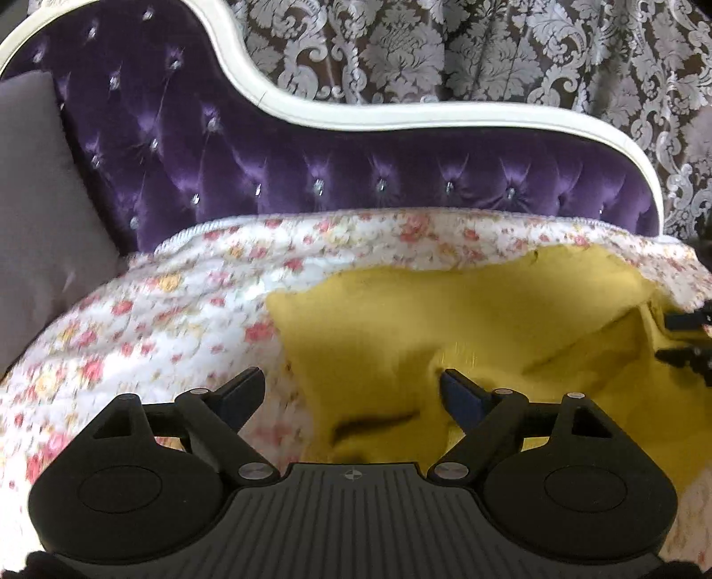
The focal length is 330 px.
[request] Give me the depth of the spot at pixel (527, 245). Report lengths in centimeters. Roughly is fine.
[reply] 38
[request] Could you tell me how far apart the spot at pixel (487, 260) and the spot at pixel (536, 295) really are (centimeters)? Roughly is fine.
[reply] 9
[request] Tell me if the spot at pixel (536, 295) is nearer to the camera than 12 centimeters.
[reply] Nope.
